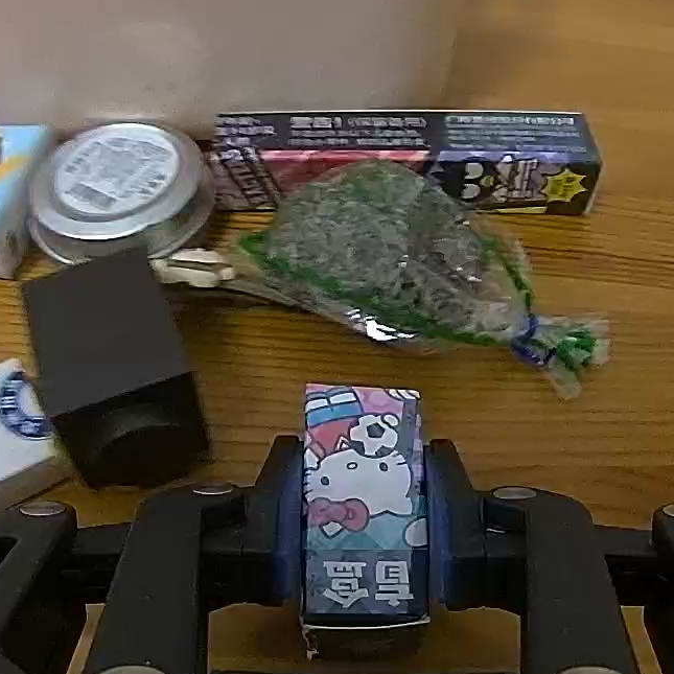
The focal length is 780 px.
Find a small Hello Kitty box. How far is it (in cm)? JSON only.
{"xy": [366, 507], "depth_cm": 12.0}
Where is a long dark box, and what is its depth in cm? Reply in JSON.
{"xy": [416, 162], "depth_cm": 21.3}
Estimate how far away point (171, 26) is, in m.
0.199
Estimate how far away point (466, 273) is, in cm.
18.6
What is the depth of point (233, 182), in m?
0.216
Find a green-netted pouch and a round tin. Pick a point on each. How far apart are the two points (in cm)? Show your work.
Green-netted pouch: at (405, 266), depth ≈ 18.0 cm
Round tin: at (118, 193), depth ≈ 20.3 cm
Difference in the image plane ≈ 7.9 cm
Depth difference = 20.3 - 18.0 = 2.3 cm
Total distance = √(difference in the image plane² + depth difference²) = √(7.9² + 2.3²) = 8.2 cm
